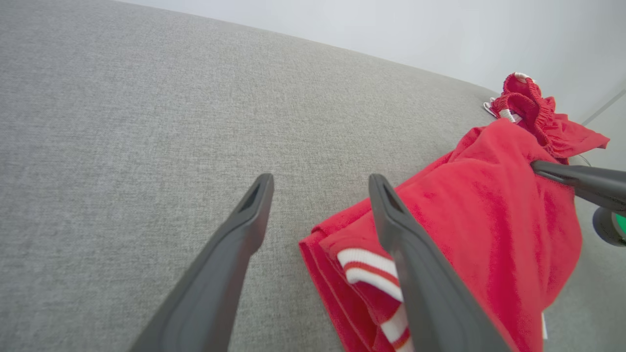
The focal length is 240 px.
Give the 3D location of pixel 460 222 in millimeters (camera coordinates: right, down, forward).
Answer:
(81, 29, 128)

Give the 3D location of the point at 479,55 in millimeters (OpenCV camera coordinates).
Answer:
(445, -302, 618)

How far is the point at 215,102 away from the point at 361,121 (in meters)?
0.129

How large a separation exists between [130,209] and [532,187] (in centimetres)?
25.4

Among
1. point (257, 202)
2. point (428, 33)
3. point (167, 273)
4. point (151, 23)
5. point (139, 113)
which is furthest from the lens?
point (428, 33)

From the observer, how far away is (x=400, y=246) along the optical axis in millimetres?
72

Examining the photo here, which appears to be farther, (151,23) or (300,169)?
(151,23)

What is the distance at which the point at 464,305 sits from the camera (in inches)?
2.18

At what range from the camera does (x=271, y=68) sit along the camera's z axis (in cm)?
24.2

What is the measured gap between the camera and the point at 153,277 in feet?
0.346

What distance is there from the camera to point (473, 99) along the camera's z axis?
388mm

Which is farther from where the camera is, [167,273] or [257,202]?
[167,273]

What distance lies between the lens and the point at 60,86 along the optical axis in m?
0.149

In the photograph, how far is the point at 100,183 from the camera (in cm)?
12.0

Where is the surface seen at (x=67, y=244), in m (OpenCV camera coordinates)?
(-0.109, 0.034, 0.101)

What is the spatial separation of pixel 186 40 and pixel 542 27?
0.847m

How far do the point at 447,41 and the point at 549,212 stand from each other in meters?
0.558

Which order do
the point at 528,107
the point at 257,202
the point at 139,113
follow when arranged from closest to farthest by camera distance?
the point at 257,202 → the point at 139,113 → the point at 528,107

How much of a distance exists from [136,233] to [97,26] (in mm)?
219

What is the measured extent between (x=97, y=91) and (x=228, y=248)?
0.555 feet

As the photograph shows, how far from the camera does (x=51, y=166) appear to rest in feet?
0.384

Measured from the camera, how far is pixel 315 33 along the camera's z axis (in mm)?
505

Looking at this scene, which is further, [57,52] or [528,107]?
[528,107]
